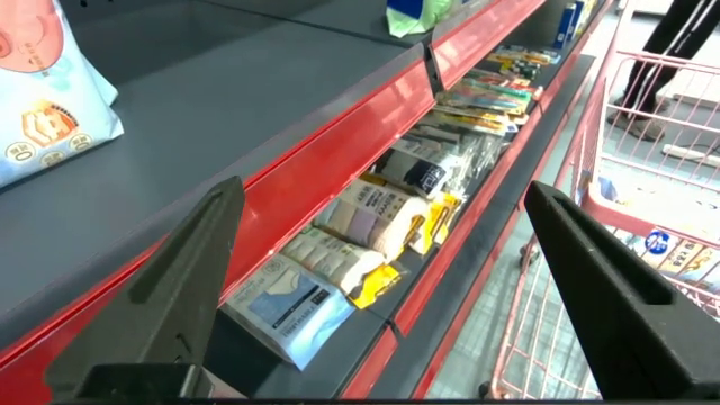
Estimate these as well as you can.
(1) the point at 39,37 further from lens than the red-edged shelf located at 336,146
True or false?
Solution: False
(2) Any similar wipes pack in view? True or false?
Solution: True
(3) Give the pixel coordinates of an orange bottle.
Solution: Not in the image
